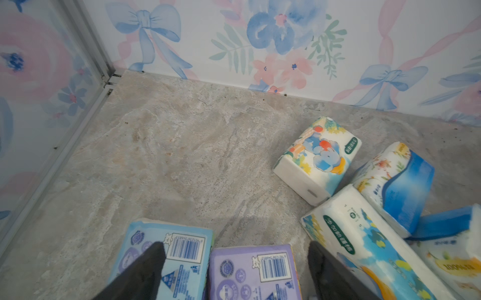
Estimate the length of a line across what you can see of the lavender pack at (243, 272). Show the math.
Physical size ≈ 9.7 cm
Endpoints: (209, 273), (296, 272)
Apparent size = √((296 − 209)² + (273 − 272)²) = 87 px
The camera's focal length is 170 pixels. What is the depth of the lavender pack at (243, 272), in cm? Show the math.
Distance from the camera = focal length × physical size ÷ apparent size = 170 × 9.7 ÷ 87 = 19.0 cm
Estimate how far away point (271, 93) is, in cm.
42.4
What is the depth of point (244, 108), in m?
0.384
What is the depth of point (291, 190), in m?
0.297
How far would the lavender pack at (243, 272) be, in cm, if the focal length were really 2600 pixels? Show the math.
Distance from the camera = focal length × physical size ÷ apparent size = 2600 × 9.7 ÷ 87 = 289.9 cm
